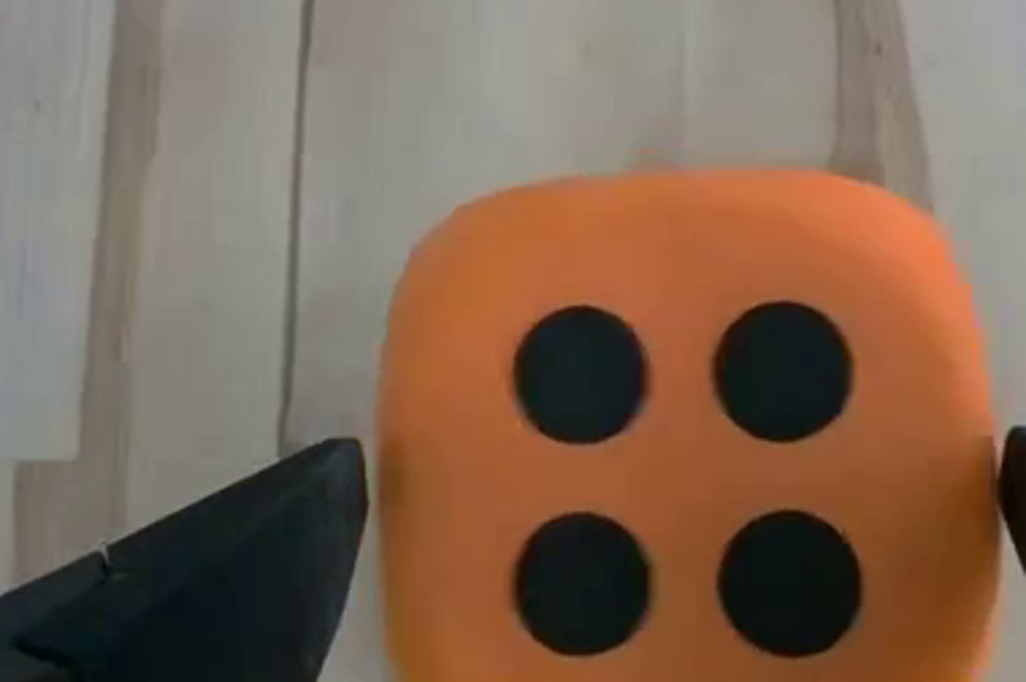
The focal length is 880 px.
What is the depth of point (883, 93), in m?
0.197
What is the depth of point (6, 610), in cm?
6.4
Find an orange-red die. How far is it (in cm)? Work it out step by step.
Location: (688, 512)
Edge pixels: (383, 481), (992, 481)
Size in the image = 992 - 383 = 609 px
True size ~ 7.5 cm
Distance = focal length * true size / size in the image = 880 * 7.5 / 609 = 10.8 cm
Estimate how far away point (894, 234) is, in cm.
11.1
